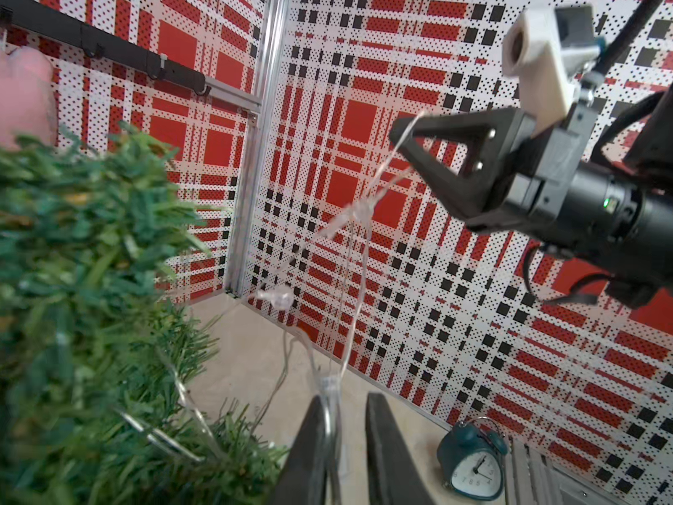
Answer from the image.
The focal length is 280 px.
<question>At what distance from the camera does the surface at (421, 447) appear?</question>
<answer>492 millimetres</answer>
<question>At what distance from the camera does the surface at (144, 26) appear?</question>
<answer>451 millimetres</answer>
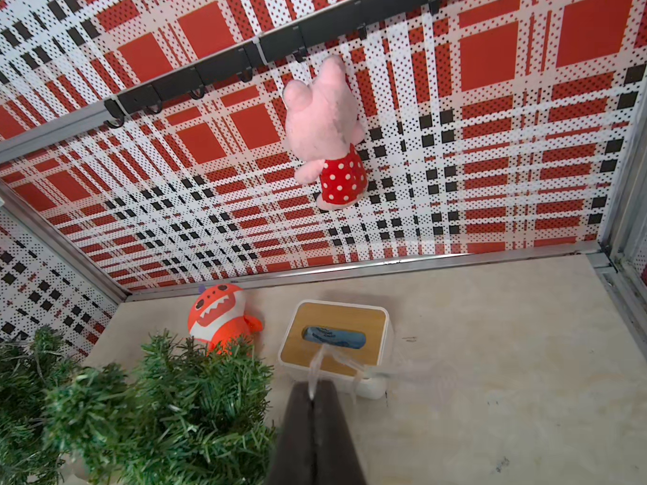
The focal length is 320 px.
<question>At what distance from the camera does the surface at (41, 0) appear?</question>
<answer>426 millimetres</answer>
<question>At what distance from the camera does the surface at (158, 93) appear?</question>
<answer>468 millimetres</answer>
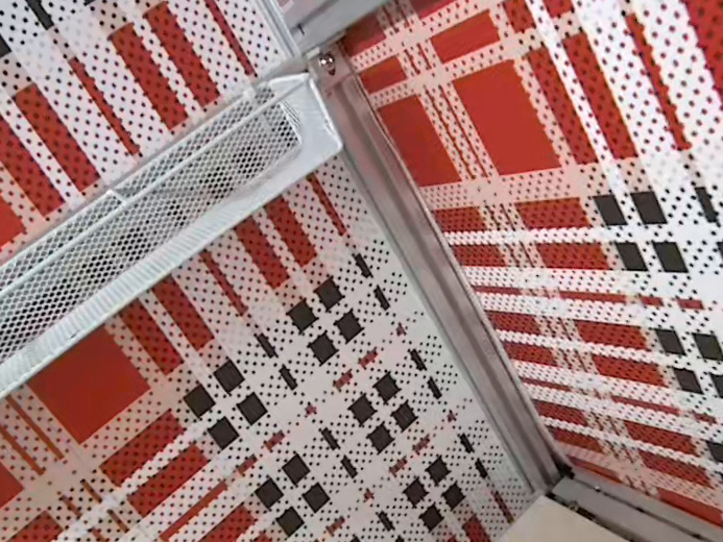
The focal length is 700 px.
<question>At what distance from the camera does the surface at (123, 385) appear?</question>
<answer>560 millimetres</answer>
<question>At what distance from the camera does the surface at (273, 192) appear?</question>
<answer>498 millimetres</answer>
